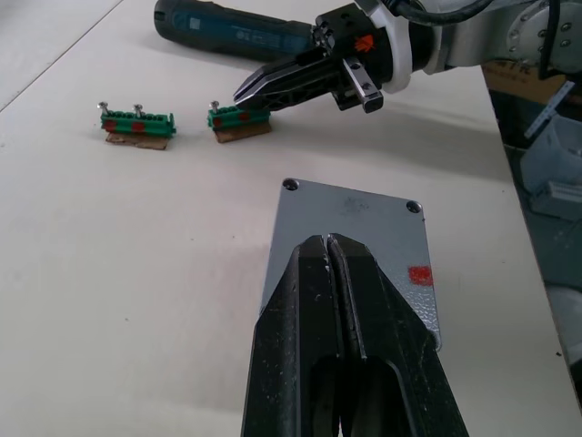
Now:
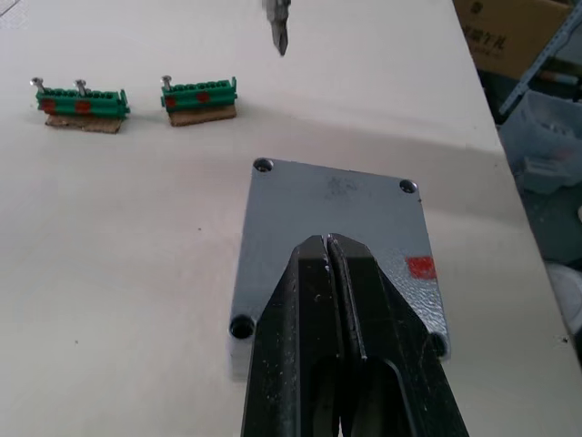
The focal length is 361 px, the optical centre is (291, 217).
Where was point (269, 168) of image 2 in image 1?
[295, 187]
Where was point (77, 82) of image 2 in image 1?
[135, 106]
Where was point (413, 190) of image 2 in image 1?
[418, 210]
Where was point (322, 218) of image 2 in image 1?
[339, 232]
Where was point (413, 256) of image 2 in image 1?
[413, 265]
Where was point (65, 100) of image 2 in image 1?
[123, 121]
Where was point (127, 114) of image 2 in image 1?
[174, 134]
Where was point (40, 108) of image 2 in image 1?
[102, 127]
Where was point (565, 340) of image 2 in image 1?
[558, 353]
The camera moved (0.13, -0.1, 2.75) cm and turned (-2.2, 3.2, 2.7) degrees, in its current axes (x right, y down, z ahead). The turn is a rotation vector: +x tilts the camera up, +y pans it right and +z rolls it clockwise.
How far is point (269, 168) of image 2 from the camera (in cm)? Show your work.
Same point in image 1: (295, 187)
Lens distortion: small
With the camera's turn undone = (295, 187) rotated by (2.2, -3.2, -2.7) degrees = (273, 173)
Parallax in y = 173 − 168 = 5 px, too small to triangulate
Depth ≈ 15.0 cm
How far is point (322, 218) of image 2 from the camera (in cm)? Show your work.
Same point in image 1: (339, 232)
Lens distortion: small
With the camera's turn undone = (339, 232) rotated by (2.2, -3.2, -2.7) degrees = (319, 216)
Parallax in x = 319 − 322 = -3 px, too small to triangulate
Depth ≈ 13.2 cm
